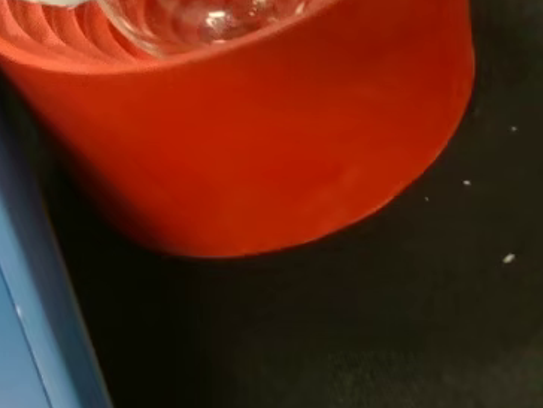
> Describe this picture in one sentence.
A round red-orange stand holds clear glassware on a dark surface dotted with a few white specks, with part of a blue object at the left.
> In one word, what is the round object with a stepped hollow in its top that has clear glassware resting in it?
Stand
> Estimate the camera's range to the stand near (263, 127).
0.150 m
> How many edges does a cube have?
12 edges
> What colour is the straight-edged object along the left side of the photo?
Light blue
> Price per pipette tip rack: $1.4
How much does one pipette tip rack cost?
$1.4
